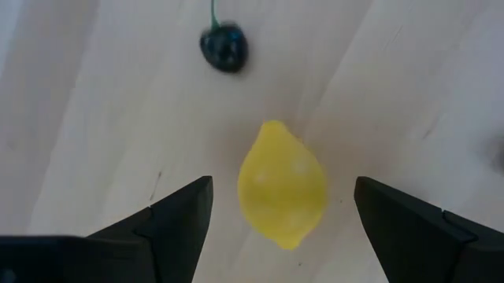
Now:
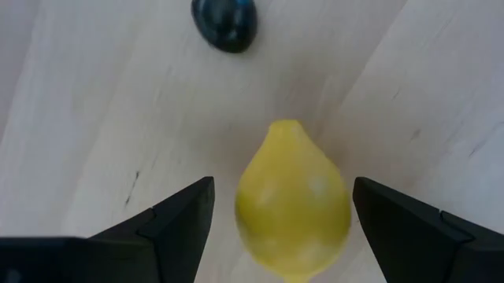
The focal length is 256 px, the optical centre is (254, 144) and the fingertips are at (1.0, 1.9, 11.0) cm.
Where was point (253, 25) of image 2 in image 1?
[245, 52]
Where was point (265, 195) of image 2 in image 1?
[258, 179]
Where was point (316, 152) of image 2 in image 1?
[297, 145]
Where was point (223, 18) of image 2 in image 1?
[222, 49]
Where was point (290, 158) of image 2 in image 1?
[276, 148]
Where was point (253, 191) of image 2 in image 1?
[249, 177]
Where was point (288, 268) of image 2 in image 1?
[279, 233]
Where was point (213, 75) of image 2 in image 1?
[217, 91]
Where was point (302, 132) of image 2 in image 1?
[285, 130]
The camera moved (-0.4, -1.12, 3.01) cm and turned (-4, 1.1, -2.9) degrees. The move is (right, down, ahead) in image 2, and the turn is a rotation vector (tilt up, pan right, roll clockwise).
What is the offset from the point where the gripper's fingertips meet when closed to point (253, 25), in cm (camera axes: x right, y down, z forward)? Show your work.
Match in image 1: (245, 52)
Lens distortion: small
With the camera's turn undone = (245, 52) rotated by (4, -1.1, 2.9) degrees = (245, 31)
Disparity in x = 245 − 253 = -8 px, too small to triangulate
Depth ≈ 9.9 cm
Right of the camera = (x − centre x) × depth ÷ focal length = (253 − 254) × 9.9 ÷ 256 = 0.0 cm
Down from the camera = (y − centre y) × depth ÷ focal length = (25 − 144) × 9.9 ÷ 256 = -4.6 cm
From the fingertips = (right, down, depth) − fingertips = (0.0, -4.6, 9.9) − (1.0, 1.9, 11.0) = (-1.0, -6.5, -1.1) cm
Between the fingers? no
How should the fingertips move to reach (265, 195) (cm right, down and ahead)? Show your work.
Match in image 1: (258, 179)
Lens distortion: small
With the camera's turn undone = (258, 179) rotated by (4, -1.1, 2.9) degrees = (252, 161)
Disparity in y = 161 − 195 = -34 px
Pixels from centre = 161 − 144 = 17 px
Depth = (focal length × move down − pixels from centre × move ahead) ÷ disparity = (256 × (-1.12) − 17 × 3.01) ÷ (-34) = (-286.72 − 51.17) ÷ (-34) = -337.89 ÷ (-34) = 9.9 cm
Right of the camera = (x − centre x) × depth ÷ focal length = (265 − 254) × 9.9 ÷ 256 = 0.4 cm
Down from the camera = (y − centre y) × depth ÷ focal length = (195 − 144) × 9.9 ÷ 256 = 2.0 cm
From the fingertips = (right, down, depth) − fingertips = (0.4, 2.0, 9.9) − (1.0, 1.9, 11.0) = (-0.6, 0.1, -1.1) cm
Between the fingers? yes
